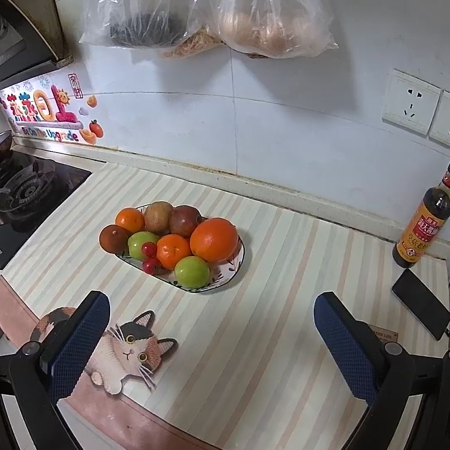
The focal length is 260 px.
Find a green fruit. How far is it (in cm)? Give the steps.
Position in the image: (193, 271)
Edges: (174, 272), (209, 272)
Span in the image = 209 - 174 = 35 px
Physical span ≈ 5.7 cm
Depth = focal length × physical span / span in the image = 260 × 5.7 / 35 = 42.3 cm
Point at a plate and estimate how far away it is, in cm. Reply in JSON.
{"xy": [223, 273], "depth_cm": 45.1}
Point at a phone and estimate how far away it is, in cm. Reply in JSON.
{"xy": [410, 290], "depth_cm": 37.6}
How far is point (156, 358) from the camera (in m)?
0.368
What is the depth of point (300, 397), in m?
0.304
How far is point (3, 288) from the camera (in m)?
0.465
